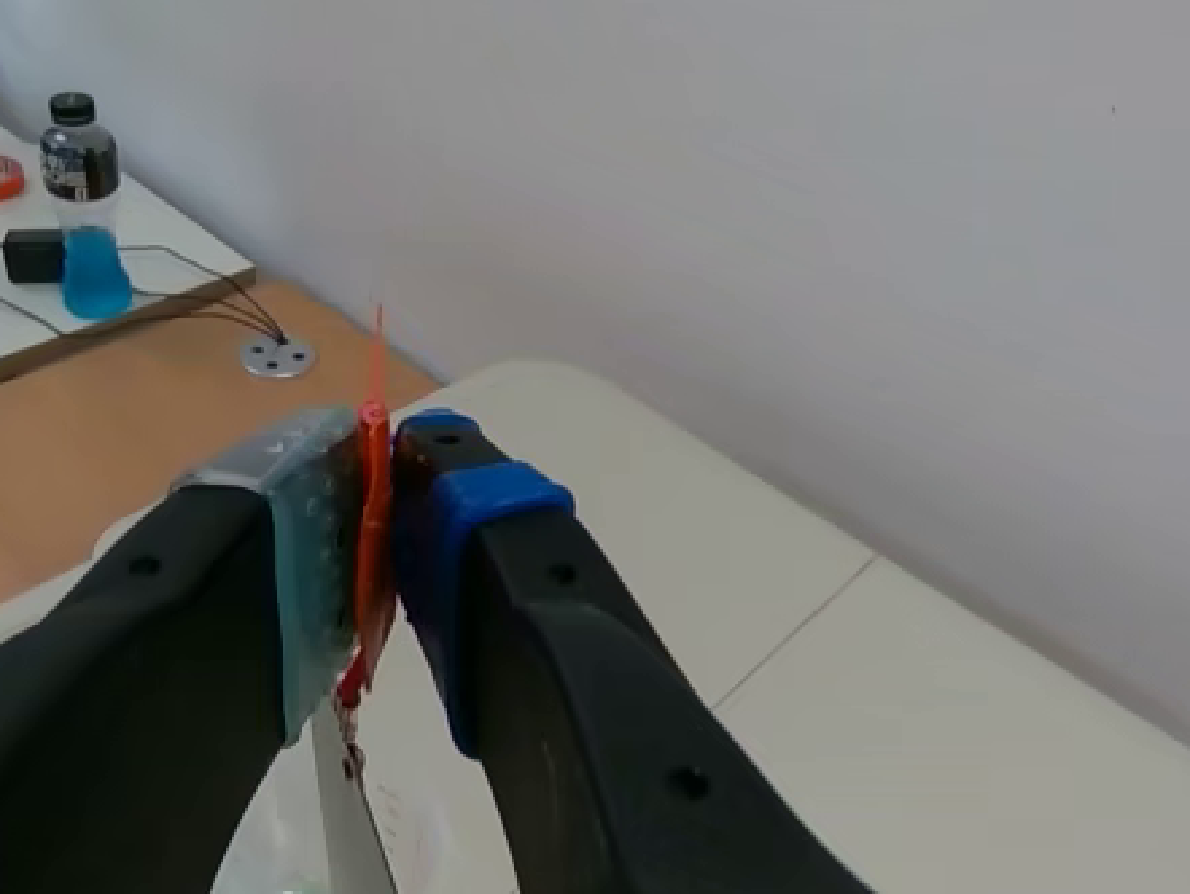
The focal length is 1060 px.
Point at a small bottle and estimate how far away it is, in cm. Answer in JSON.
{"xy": [79, 149], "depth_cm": 98.1}
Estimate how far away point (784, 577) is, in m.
0.60
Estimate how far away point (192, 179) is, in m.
1.27
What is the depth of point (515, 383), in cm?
71.9
